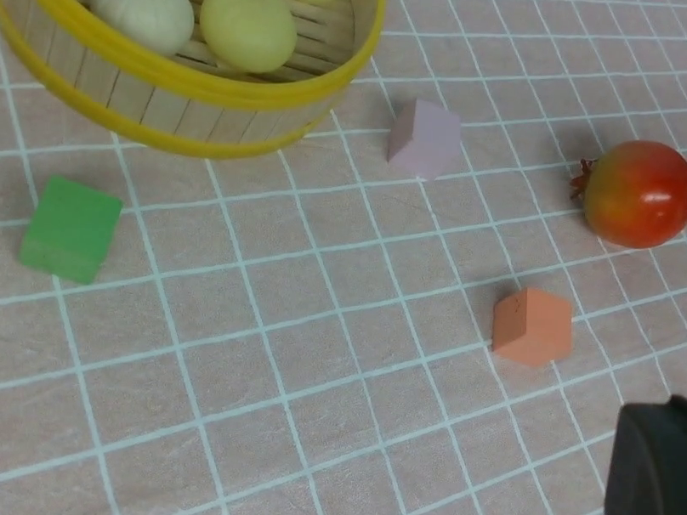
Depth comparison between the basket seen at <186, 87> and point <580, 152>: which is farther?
Point <580, 152>.
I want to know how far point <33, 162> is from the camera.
39.7 cm.
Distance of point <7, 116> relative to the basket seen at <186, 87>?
9.5 cm.
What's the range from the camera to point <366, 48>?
43.6 cm.
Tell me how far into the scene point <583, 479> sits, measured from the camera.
48.3 cm.
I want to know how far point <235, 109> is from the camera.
40.4 cm.
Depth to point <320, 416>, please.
42.3 cm.
